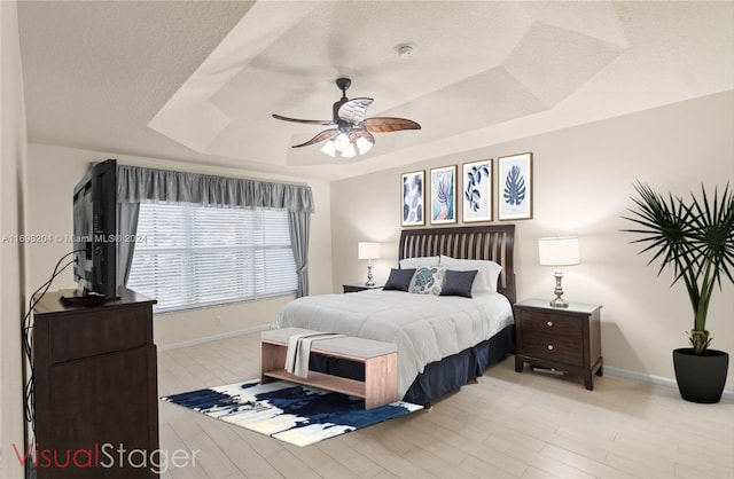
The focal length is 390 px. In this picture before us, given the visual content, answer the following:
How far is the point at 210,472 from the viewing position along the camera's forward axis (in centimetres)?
226

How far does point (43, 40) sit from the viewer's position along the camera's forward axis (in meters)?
2.14

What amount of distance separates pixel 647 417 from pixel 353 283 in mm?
4293

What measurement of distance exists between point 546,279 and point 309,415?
2.87 meters

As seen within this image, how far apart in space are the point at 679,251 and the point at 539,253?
1.11 m

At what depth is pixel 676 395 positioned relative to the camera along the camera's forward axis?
3.27m

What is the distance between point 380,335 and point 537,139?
9.30ft

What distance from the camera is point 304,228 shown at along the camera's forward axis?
6422 mm

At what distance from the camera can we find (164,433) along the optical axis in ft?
8.93

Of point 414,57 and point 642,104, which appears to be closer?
point 414,57

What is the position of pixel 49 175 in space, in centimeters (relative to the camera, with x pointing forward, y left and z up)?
(412, 331, 66)

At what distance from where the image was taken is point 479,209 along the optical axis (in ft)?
16.0

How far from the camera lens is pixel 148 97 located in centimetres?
299

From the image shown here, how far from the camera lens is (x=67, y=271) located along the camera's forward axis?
13.9 ft

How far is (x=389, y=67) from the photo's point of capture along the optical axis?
305 centimetres

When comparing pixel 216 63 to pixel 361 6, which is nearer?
pixel 361 6

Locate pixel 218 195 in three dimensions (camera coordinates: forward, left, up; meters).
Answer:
(5.37, 2.02, 0.60)

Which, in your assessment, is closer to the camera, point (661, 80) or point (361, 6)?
point (361, 6)

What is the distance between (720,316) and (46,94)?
5514 millimetres

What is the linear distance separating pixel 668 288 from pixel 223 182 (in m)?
5.17

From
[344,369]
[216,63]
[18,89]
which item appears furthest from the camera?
[344,369]

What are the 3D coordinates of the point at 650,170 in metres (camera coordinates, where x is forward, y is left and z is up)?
(3.60, -2.59, 0.63)

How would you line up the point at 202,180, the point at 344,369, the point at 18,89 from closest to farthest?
the point at 18,89 → the point at 344,369 → the point at 202,180
